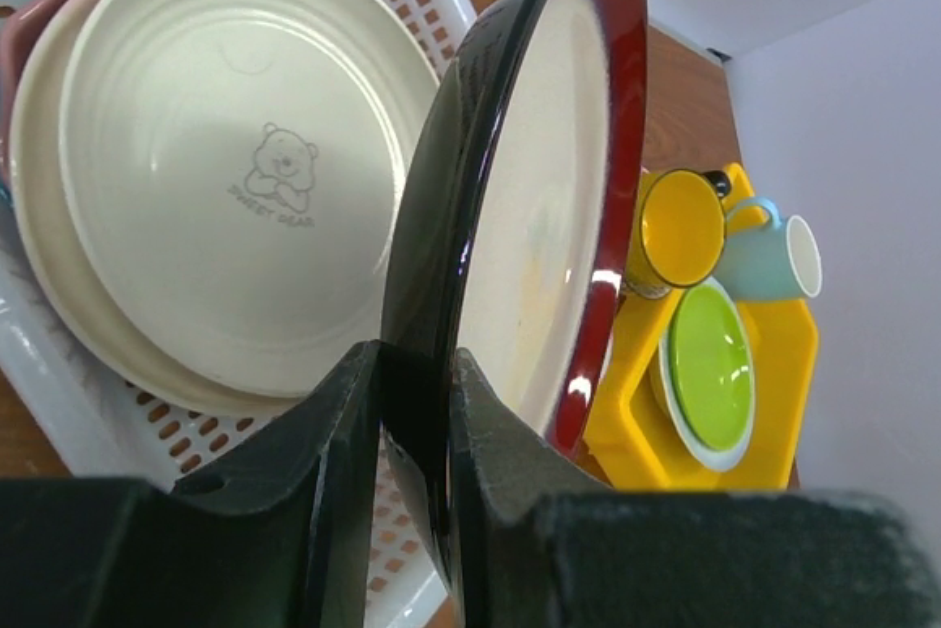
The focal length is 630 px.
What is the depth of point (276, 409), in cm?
27.3
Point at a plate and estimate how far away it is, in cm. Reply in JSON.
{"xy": [249, 94], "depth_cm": 28.2}
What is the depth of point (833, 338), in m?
0.809
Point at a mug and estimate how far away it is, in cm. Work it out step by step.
Pixel: (771, 260)
Endpoints: (768, 200), (768, 301)
Apparent size = 301 - 200 = 101 px
True size ≈ 10.2 cm
Depth = focal length · true size / apparent size = 630 · 10.2 / 101 = 63.6 cm
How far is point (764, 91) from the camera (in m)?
0.893
